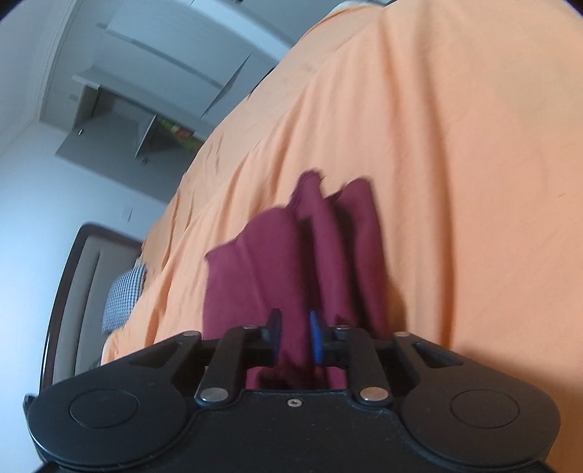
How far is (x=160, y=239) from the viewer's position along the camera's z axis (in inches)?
55.14

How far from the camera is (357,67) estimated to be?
0.255 metres

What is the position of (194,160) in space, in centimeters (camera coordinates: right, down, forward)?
(-55.5, -49.6, 135.9)

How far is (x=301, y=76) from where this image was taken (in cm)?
70.2

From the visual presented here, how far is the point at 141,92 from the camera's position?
72.22 inches

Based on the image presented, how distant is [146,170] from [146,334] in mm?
2648

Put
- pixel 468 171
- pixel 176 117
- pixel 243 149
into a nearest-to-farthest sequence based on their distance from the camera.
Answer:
pixel 468 171 → pixel 243 149 → pixel 176 117

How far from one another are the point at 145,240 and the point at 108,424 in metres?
2.094

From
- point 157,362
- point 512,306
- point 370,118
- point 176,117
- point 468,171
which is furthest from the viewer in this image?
point 176,117

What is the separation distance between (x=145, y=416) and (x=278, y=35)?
245.4 centimetres

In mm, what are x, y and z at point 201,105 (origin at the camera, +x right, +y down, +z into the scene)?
(-868, -1328, 2125)

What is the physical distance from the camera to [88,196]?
1.997 metres

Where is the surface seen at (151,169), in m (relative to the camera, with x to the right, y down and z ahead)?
(-1.614, -0.918, 2.644)

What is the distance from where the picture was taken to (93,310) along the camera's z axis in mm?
1450

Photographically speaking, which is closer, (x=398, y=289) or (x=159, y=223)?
(x=398, y=289)

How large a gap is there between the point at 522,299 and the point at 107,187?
9.693 ft

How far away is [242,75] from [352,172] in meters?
2.315

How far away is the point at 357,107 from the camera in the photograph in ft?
0.795

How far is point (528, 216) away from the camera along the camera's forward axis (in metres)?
0.107

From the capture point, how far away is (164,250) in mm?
1247

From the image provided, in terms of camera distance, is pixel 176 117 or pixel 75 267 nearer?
pixel 75 267

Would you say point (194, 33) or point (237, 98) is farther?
point (237, 98)

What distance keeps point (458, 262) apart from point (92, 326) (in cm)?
198.6
